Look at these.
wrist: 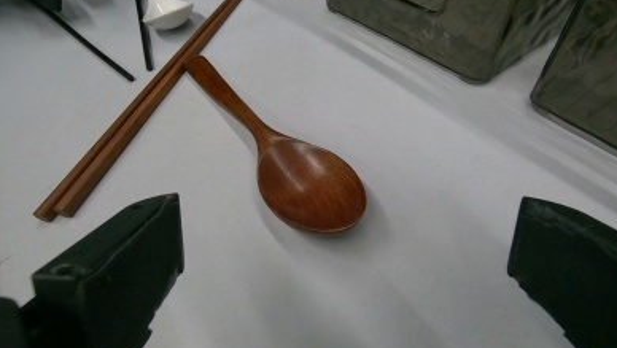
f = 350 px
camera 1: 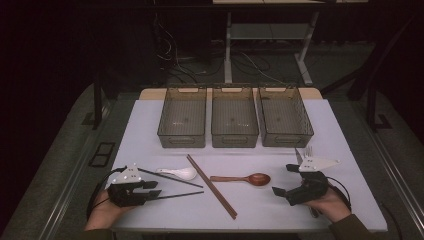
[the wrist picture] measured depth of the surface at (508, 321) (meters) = 0.12
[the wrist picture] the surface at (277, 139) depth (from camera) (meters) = 0.18
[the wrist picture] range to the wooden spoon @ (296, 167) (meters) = 0.16
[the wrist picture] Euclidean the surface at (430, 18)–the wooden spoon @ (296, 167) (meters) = 0.13
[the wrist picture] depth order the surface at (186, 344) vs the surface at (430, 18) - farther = surface at (430, 18)
